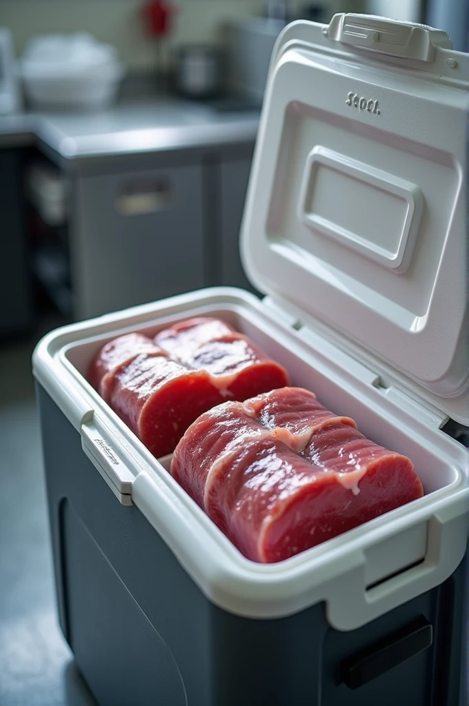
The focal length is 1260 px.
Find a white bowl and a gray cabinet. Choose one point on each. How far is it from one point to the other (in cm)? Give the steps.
White bowl: at (74, 89), depth ~ 395.6 cm
Gray cabinet: at (136, 237), depth ~ 365.3 cm
Offset across the image ~ 53.8 cm
Depth offset = 395.6 - 365.3 = 30.3 cm
Distance = sqrt(offset across the image**2 + depth offset**2) = sqrt(53.8**2 + 30.3**2) = 61.7 cm
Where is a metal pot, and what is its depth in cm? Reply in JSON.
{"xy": [198, 71], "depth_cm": 422.1}
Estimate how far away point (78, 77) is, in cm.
393.7
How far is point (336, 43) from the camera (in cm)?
229.0
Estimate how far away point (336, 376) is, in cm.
236.0
